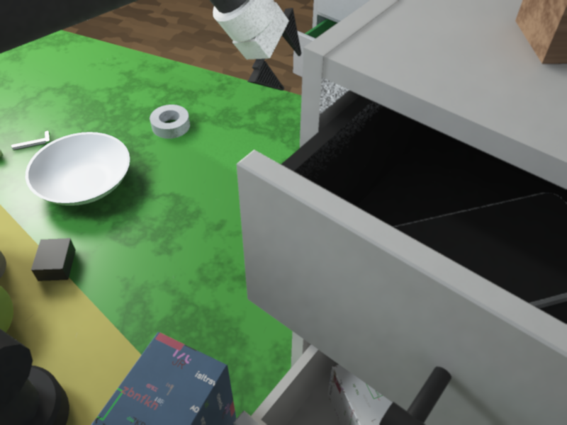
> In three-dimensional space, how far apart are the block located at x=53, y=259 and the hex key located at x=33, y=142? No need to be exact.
249 mm.
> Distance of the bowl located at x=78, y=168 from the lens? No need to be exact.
769 mm.
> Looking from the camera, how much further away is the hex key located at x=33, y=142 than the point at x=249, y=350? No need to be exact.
212 mm.
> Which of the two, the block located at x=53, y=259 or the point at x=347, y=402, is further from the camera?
The block located at x=53, y=259.
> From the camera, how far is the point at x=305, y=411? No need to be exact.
529 mm.
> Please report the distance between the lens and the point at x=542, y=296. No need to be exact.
309 mm.
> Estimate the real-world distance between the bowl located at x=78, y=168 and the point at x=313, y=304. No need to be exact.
599 mm.
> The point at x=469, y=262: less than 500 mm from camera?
Yep.
